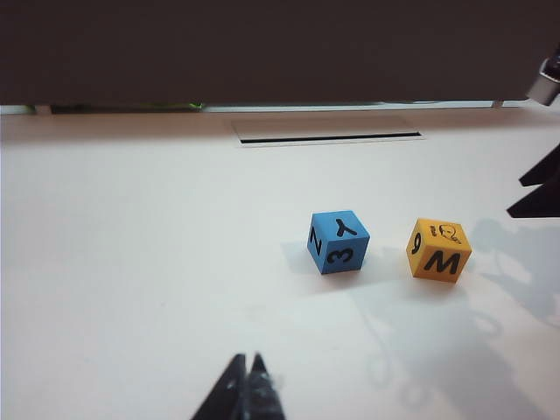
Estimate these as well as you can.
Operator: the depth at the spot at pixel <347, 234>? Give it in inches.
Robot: 16.9 in
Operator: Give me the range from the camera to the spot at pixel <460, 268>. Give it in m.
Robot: 0.446 m
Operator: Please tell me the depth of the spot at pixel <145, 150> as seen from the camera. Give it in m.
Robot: 0.623 m
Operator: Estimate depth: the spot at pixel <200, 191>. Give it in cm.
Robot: 55.1 cm
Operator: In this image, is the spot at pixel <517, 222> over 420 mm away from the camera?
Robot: yes
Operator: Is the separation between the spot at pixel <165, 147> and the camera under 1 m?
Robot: yes
